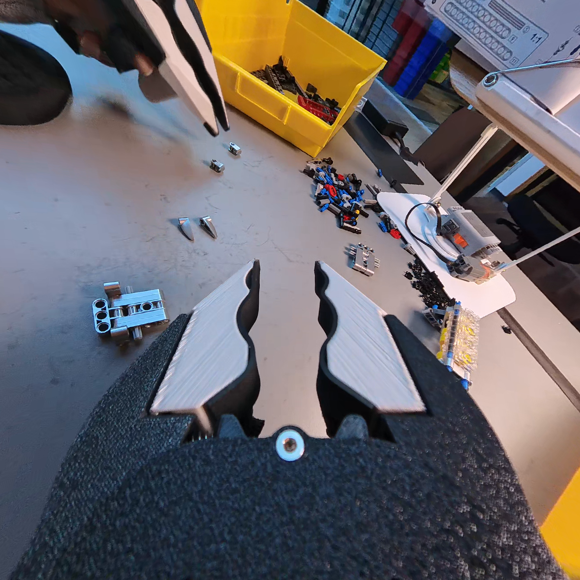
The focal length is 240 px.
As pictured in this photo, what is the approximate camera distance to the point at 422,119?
3723 millimetres

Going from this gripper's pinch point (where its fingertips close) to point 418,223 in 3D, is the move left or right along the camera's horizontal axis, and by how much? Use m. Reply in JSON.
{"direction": "right", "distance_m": 0.198}

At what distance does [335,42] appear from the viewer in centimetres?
46.4

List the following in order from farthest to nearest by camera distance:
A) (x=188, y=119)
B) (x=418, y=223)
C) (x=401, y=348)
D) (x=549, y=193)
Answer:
(x=549, y=193), (x=418, y=223), (x=188, y=119), (x=401, y=348)

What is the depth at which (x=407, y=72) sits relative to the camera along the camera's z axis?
3.980m

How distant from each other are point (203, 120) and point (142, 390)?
26.3 cm

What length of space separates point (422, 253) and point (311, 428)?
0.910 feet

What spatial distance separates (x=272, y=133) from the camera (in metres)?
0.366

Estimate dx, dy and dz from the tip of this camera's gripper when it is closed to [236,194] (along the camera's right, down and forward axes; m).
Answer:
(-0.058, -0.088, 0.109)

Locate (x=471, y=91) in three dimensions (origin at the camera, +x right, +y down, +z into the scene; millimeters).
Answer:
(201, -221, 270)

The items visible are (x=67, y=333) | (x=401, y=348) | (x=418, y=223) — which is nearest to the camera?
(x=401, y=348)

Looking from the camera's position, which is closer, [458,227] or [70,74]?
[70,74]

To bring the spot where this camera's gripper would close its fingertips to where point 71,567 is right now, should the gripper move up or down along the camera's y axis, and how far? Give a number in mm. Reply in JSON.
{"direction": "down", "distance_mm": 57}

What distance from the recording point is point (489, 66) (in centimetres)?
25.2

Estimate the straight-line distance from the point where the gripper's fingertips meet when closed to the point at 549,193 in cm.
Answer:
236.3

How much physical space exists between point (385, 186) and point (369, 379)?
42.0 cm

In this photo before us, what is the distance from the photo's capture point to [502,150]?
1924 mm

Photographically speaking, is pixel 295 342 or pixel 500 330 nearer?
pixel 295 342

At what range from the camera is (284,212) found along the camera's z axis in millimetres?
277

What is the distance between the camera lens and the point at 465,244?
343mm

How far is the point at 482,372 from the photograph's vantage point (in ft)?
0.840

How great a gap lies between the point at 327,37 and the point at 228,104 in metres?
0.280

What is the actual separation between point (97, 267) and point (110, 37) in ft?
0.624

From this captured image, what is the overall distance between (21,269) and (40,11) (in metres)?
0.236

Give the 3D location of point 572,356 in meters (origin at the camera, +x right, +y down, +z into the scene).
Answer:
(0.400, 0.093, 0.344)

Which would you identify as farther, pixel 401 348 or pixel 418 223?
pixel 418 223

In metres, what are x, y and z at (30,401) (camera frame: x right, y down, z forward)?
(-0.131, 0.056, 0.122)
